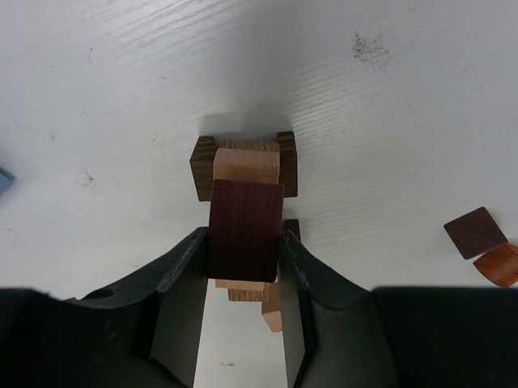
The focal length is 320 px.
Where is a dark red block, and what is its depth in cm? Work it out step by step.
Pixel: (245, 222)
Opposite edges: (240, 279), (248, 183)
Span in pixels = sqrt((248 - 240)^2 + (279 - 183)^2) = 96 px
Real span ≈ 4.1 cm
Distance from the camera = focal length * real span / span in pixels = 320 * 4.1 / 96 = 13.7 cm
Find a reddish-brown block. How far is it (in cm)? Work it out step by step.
Pixel: (475, 234)
Opposite edges: (467, 214), (484, 252)
Span in pixels = sqrt((484 - 467)^2 + (252 - 214)^2) = 42 px
Real span ≈ 2.8 cm
Distance from the camera = focal length * real span / span in pixels = 320 * 2.8 / 42 = 21.3 cm
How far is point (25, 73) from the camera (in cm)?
17.8
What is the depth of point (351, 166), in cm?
20.9
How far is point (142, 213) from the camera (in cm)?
23.8
